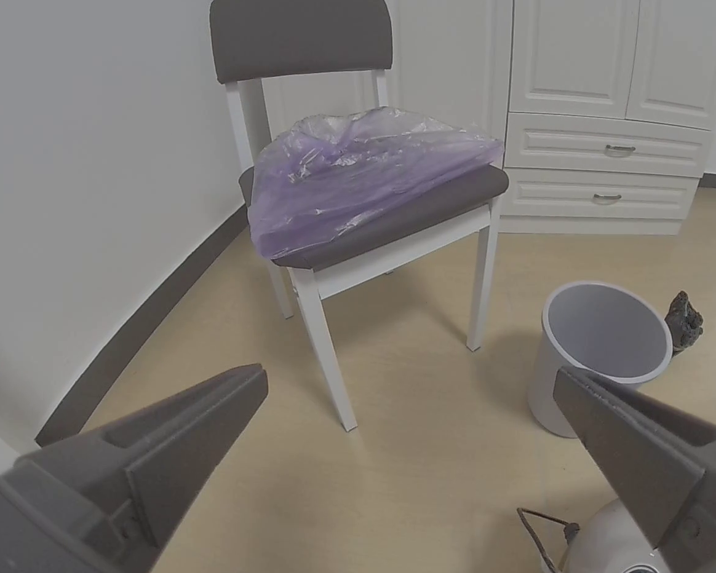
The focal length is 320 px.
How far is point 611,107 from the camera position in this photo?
0.67m

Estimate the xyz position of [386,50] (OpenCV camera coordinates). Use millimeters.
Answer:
(49, -514, 574)

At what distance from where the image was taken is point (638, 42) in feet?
1.70

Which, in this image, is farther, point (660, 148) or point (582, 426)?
point (660, 148)

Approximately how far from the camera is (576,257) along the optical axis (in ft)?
3.00

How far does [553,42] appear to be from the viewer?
60.6cm

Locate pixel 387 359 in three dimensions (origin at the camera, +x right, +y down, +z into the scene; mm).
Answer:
(65, 171, 750)

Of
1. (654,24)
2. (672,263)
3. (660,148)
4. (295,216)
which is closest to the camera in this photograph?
(295,216)

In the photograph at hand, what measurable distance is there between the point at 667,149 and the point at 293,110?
1282 mm

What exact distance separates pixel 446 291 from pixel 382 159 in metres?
0.54

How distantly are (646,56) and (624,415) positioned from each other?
1140mm

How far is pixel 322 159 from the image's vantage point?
46.8 centimetres

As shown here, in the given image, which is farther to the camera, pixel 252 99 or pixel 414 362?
pixel 252 99

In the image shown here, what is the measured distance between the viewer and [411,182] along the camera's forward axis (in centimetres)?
38.7

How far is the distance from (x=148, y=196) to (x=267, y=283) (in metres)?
0.44

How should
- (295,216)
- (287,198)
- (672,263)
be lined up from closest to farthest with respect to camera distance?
(295,216), (287,198), (672,263)

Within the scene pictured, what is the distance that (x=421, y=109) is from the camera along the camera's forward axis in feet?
2.79

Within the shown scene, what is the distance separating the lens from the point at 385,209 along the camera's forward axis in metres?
0.37

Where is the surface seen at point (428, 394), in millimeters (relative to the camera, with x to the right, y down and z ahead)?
(143, 232, 667)

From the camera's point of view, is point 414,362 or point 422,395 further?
point 414,362

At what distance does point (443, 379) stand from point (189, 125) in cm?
105.6

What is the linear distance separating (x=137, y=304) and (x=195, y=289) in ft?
0.71

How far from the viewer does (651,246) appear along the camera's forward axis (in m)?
0.87
